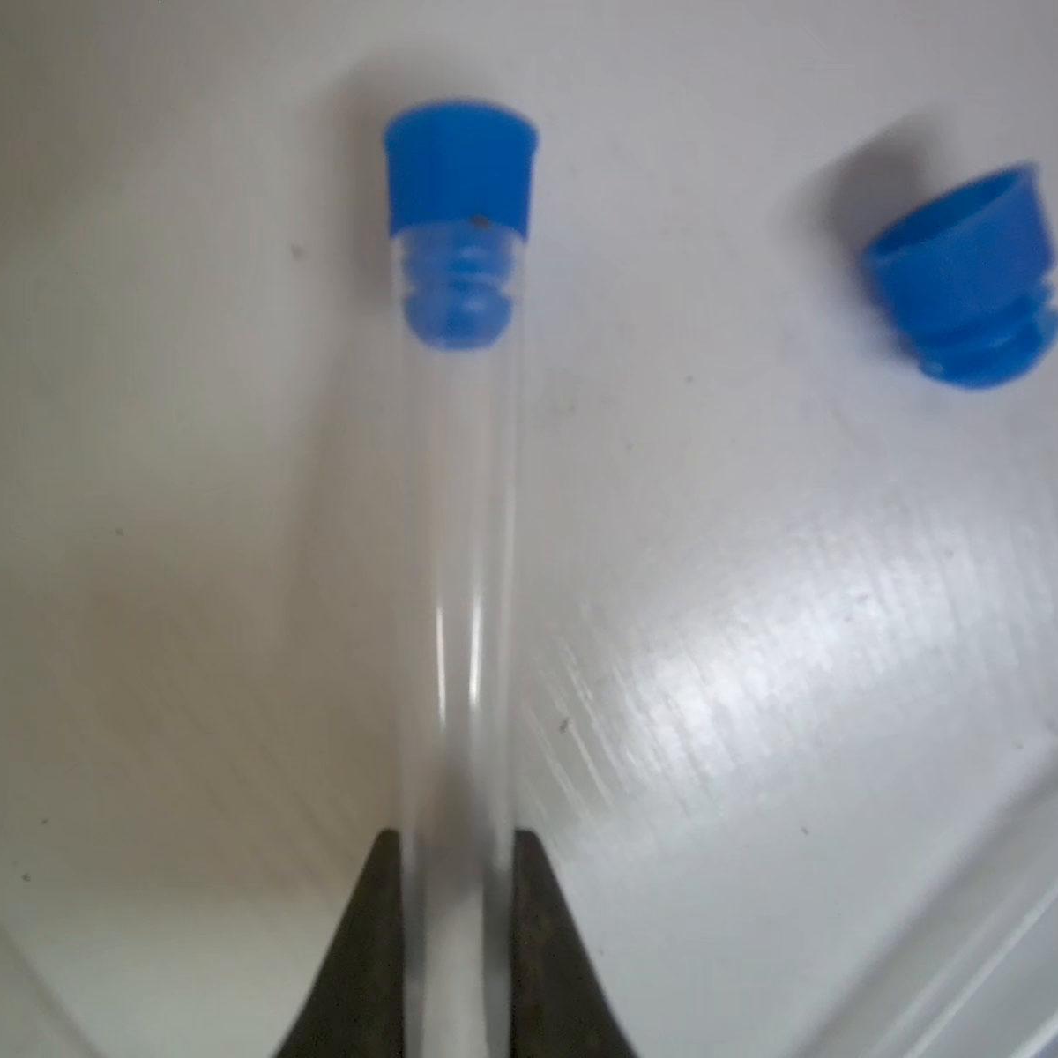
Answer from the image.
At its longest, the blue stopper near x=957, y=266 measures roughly 2.1 cm.
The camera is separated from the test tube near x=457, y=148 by 6.6 cm.
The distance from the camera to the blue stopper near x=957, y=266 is 6.5 cm.
